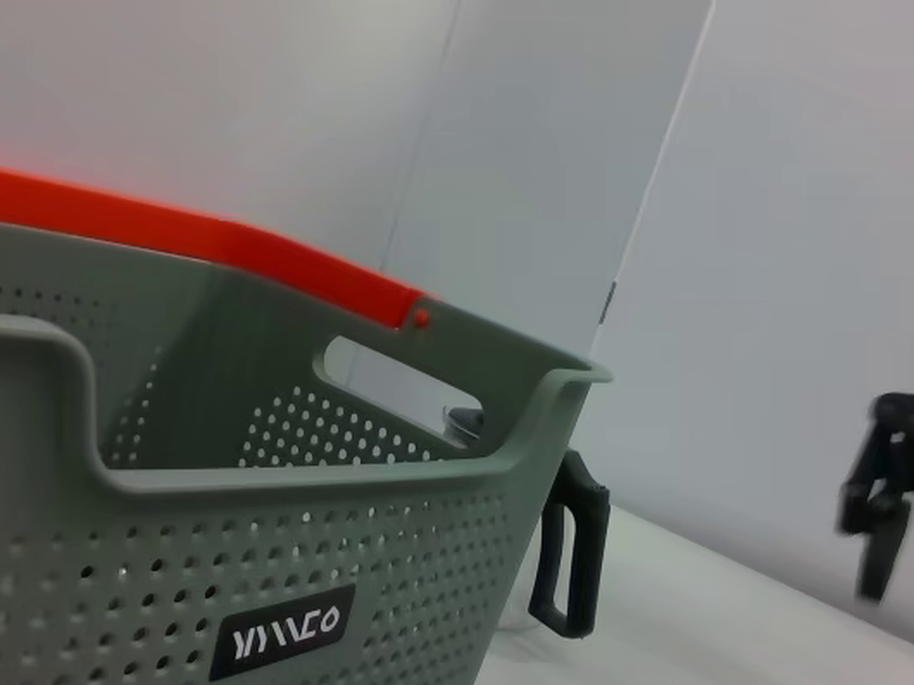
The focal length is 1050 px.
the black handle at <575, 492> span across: 3.8 cm
